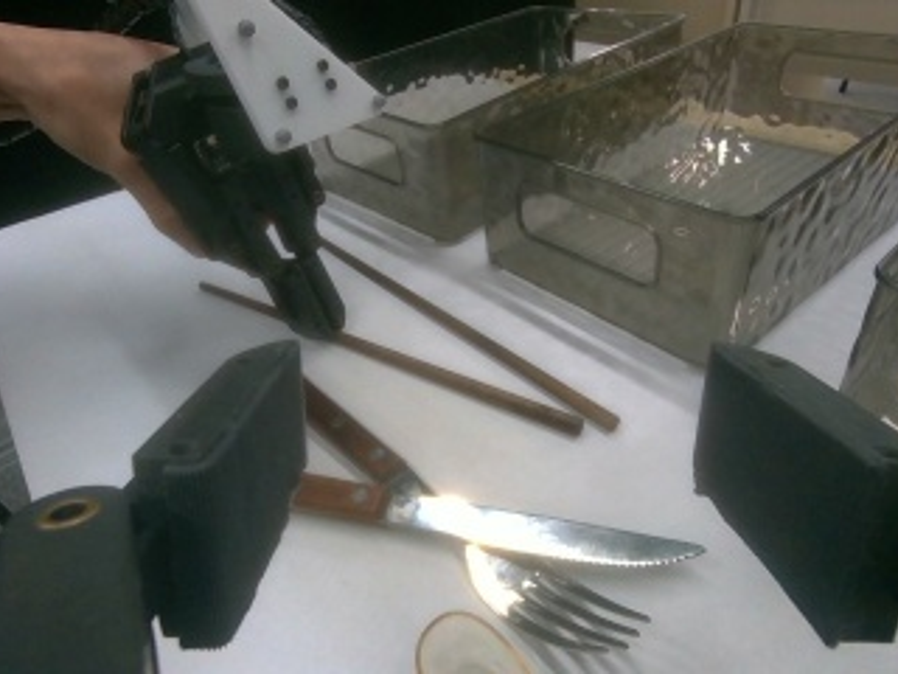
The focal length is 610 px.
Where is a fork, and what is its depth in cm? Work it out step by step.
Position in the image: (548, 605)
Edge pixels: (469, 565), (628, 644)
Span in the image = sqrt((628 - 469)**2 + (644 - 565)**2) = 178 px
Actual span ~ 5.5 cm
Depth = focal length * actual span / span in the image = 610 * 5.5 / 178 = 18.8 cm
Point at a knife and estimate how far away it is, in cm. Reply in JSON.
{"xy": [399, 504], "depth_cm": 22.3}
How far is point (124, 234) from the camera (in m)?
0.45
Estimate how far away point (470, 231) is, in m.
0.39
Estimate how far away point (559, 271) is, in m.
0.31
